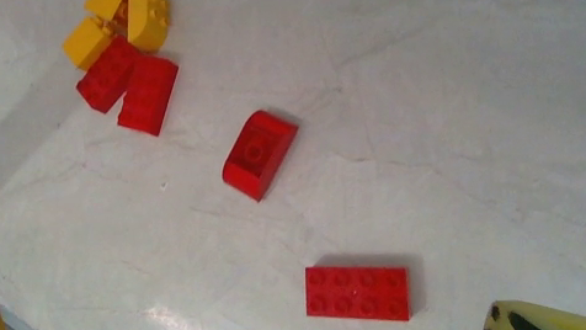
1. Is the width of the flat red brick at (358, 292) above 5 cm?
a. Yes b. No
b
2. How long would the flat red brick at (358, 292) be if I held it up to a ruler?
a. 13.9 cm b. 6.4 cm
b
